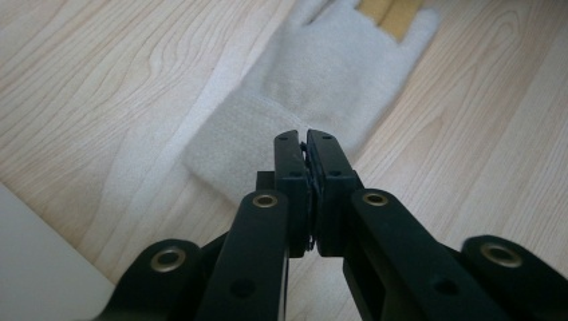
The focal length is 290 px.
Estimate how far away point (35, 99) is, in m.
0.159
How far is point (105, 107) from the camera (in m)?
0.162
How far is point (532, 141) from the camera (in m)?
0.190
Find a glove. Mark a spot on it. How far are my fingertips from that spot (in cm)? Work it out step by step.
Where the fingertips would meet: at (297, 148), depth ~ 10.8 cm
Glove: at (322, 83), depth ~ 17.2 cm
Forward = object depth - fingertip depth = 17.2 - 10.8 = 6.4 cm
Right of the fingertips ~ 1.8 cm
Down from the fingertips ~ -4.1 cm
Distance = sqrt(forward**2 + right**2 + down**2) = sqrt(6.4**2 + 1.8**2 + (-4.1)**2) = 7.8 cm
